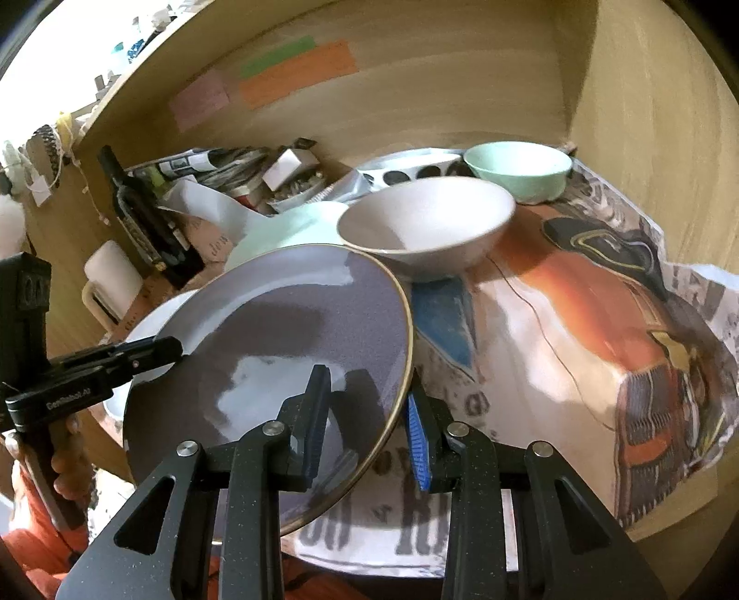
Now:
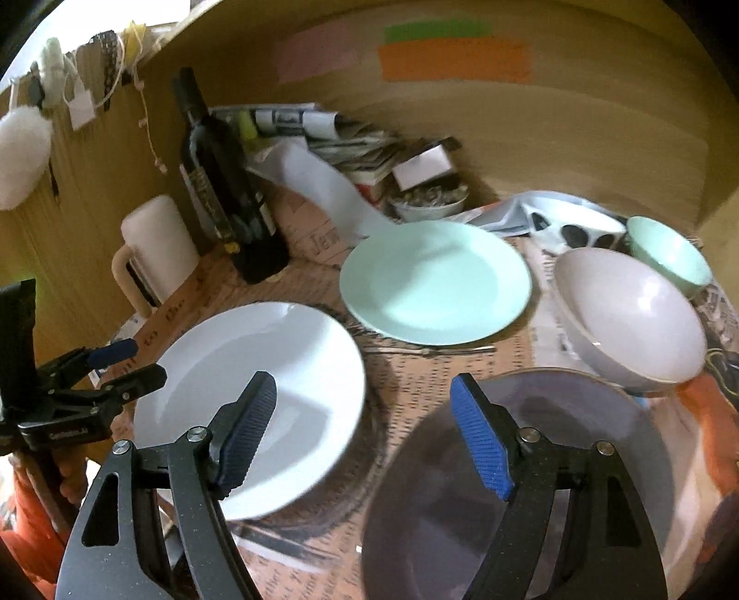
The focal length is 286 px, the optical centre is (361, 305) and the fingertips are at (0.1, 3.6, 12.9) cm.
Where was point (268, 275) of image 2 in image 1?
[188, 280]
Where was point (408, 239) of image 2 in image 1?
[277, 226]
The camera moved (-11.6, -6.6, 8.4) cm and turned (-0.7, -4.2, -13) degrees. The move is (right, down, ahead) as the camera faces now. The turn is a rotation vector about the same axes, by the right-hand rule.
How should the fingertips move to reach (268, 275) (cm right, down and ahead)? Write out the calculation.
In image 1: (188, 280)
Lens distortion: too large to triangulate
Depth ≈ 33.5 cm
Right of the camera ≈ -11.4 cm
Down from the camera ≈ -3.7 cm
From the fingertips = (right, down, depth) − fingertips = (-11.4, -3.7, 33.5) − (0.1, 3.6, 12.9) = (-11.5, -7.3, 20.6) cm
If I closed now, would that point be between the fingertips? no
